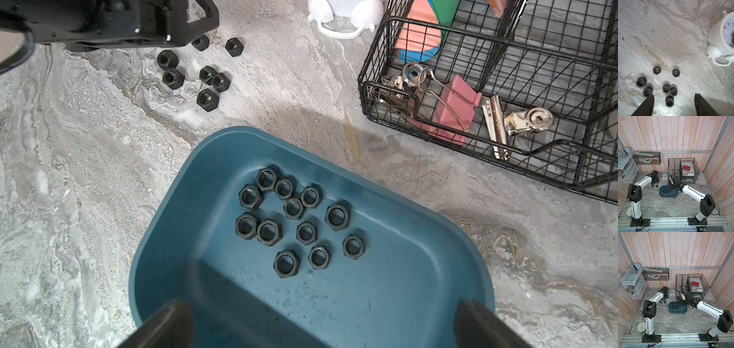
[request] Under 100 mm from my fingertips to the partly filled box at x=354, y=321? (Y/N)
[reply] N.
